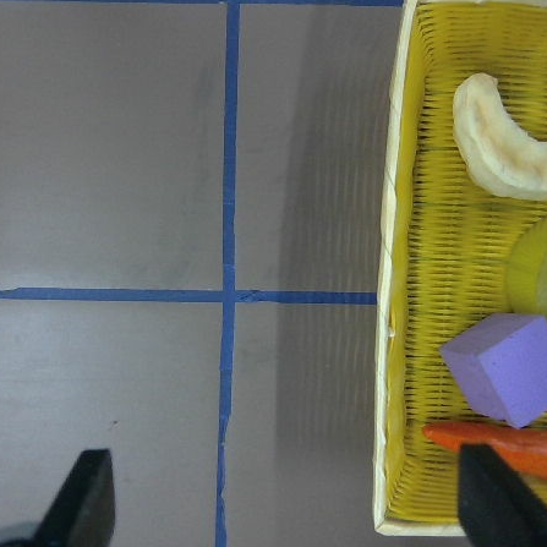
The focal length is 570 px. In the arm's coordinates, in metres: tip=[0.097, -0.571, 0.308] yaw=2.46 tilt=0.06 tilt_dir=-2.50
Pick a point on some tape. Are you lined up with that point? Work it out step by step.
Tape: pixel (540, 256)
Going straight down, the gripper lands at: (252, 310)
Gap right in the picture ≈ 0.208 m
Gap up in the picture ≈ 0.042 m
Picture right, in the arm's axes = (cos(yaw), sin(yaw)) = (cos(2.46), sin(2.46)) = (-0.777, 0.630)
Picture up, in the arm's axes = (-sin(yaw), cos(yaw)) = (-0.630, -0.777)
Move = gap right · picture right + gap up · picture up = 0.208 · (-0.777, 0.630) + 0.042 · (-0.630, -0.777) = (-0.188, 0.098) m
New position = tip + move = (0.097, -0.571) + (-0.188, 0.098) = (-0.091, -0.473) m
Distance to move = √((-0.188)² + 0.098²) = 0.212 m
Lined up (within 0.02 m)? 0.212 ≥ 0.02, so no
